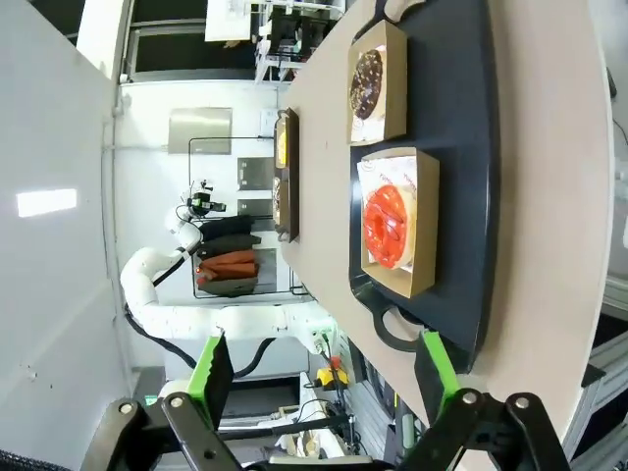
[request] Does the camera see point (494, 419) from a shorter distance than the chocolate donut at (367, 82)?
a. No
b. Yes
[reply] b
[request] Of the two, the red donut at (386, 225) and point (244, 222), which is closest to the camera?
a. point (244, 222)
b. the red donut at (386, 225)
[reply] b
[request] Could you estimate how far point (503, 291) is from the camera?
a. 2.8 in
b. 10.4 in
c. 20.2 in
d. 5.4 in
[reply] b
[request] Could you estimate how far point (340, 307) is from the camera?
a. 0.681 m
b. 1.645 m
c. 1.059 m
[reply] a
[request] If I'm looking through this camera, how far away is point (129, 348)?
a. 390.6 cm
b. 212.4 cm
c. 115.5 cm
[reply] a
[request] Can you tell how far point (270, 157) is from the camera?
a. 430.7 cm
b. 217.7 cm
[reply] a
